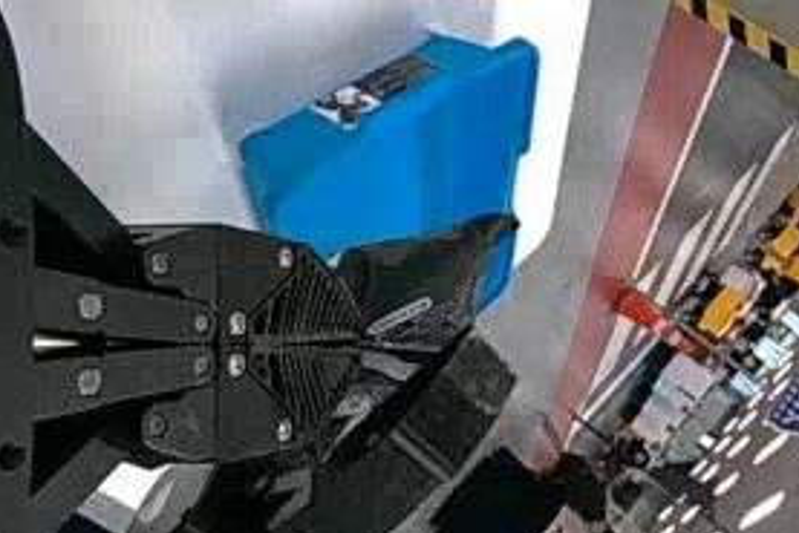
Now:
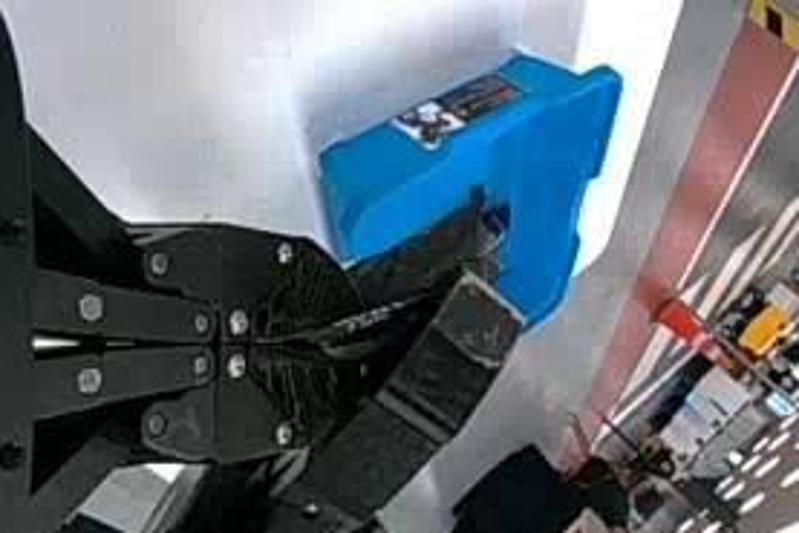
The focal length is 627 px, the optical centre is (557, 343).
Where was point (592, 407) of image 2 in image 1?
[561, 404]
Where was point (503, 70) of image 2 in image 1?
[419, 50]
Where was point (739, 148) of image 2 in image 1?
[678, 136]
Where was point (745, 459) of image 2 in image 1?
[717, 441]
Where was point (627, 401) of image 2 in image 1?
[595, 395]
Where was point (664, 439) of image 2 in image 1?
[636, 429]
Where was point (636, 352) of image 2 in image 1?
[599, 345]
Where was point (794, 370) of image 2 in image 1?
[755, 349]
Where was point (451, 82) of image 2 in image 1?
[367, 66]
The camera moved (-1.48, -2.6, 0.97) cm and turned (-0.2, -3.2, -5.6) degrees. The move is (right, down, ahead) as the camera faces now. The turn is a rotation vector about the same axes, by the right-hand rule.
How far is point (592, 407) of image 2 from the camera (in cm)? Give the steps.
Match in image 1: (561, 404)
Lens distortion: small
With the camera's turn undone = (561, 404) rotated by (0.2, 3.2, 5.6) degrees = (590, 404)
Parallax in y = 404 - 407 = -3 px, too small to triangulate
Depth by eye ≈ 572.8 cm
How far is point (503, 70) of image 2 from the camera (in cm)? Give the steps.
Match in image 1: (419, 50)
Lens distortion: small
With the camera's turn undone = (419, 50) rotated by (0.2, 3.2, 5.6) degrees = (484, 40)
Parallax in y = 40 - 70 = -30 px
Pixels from centre = 40 - 343 = -303 px
Depth = (focal length · move down - pixels from centre · move ahead) / parallax = (627 · (-2.6) - (-303) · 0.97) / (-30) = (-1630.2 - (-293.91)) / (-30) = -1336.29 / (-30) = 44.5 cm
